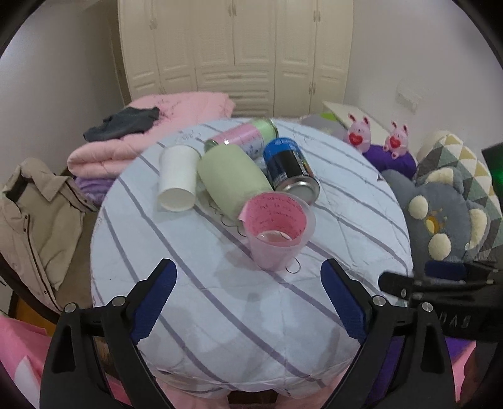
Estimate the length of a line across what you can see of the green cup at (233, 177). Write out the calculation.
True size: about 7.0 cm
Endpoints: (211, 197), (252, 160)
Size in pixels = sqrt((252 - 211)^2 + (197 - 160)^2) = 55 px
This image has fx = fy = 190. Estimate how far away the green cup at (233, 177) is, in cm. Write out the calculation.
Distance = focal length * true size / size in pixels = 190 * 7.0 / 55 = 24.2 cm
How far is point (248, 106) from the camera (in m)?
1.80
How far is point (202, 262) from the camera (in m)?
0.21
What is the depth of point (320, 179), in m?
0.31
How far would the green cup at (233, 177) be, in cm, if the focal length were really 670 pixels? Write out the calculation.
Distance = focal length * true size / size in pixels = 670 * 7.0 / 55 = 85.3 cm
